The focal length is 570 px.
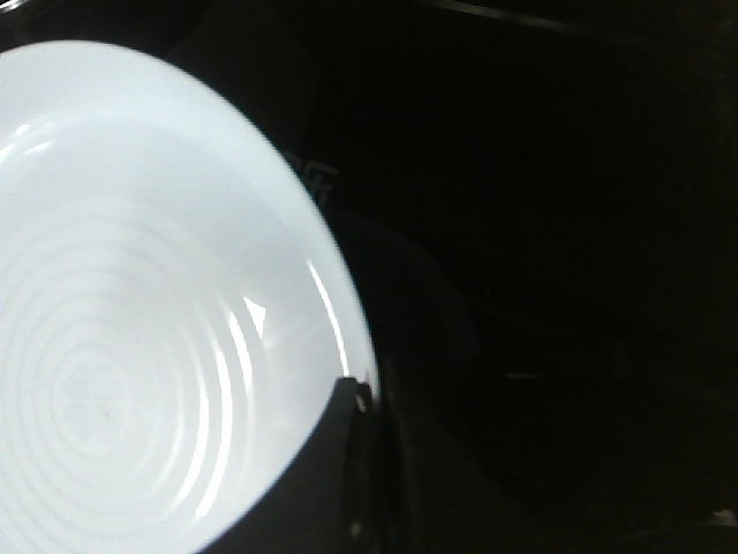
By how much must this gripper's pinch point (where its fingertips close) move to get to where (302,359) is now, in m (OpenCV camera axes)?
(-0.017, -0.010, 0.011)

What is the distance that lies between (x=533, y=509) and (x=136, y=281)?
12.8 cm

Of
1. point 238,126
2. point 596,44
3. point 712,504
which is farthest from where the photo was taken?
point 596,44

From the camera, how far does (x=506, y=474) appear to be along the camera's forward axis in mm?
171

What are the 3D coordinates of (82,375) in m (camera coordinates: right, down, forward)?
(-0.069, 0.027, 0.139)

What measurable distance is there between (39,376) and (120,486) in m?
0.034

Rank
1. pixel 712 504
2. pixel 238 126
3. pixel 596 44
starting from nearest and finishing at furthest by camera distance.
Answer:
pixel 238 126 < pixel 712 504 < pixel 596 44

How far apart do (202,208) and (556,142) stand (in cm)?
11.2

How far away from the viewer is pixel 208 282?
0.135 m

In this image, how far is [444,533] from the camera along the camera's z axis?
0.064m

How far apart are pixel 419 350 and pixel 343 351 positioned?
68 millimetres

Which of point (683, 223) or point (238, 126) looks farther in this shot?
point (683, 223)

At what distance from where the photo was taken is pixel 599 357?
0.550 feet

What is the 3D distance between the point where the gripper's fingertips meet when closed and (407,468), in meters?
0.038

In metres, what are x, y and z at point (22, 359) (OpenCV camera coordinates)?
(-0.085, 0.024, 0.143)

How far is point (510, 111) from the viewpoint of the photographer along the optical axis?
0.186 m

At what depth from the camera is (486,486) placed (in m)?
0.074

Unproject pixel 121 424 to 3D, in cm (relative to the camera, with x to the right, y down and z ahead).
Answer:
(-5.9, 3.9, 13.8)

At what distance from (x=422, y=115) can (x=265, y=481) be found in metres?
0.126

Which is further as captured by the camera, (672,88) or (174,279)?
(672,88)

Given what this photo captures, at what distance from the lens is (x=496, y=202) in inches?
7.23

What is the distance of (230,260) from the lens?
13.3 centimetres

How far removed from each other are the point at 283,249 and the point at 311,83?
10.6 cm

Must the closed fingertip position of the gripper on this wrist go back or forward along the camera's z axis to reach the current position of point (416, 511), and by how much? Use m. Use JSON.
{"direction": "back", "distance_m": 0.048}

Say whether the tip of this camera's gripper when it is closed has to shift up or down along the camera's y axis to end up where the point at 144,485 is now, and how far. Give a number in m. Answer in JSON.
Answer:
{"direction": "down", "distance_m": 0.021}

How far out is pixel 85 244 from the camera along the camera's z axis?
14.0cm
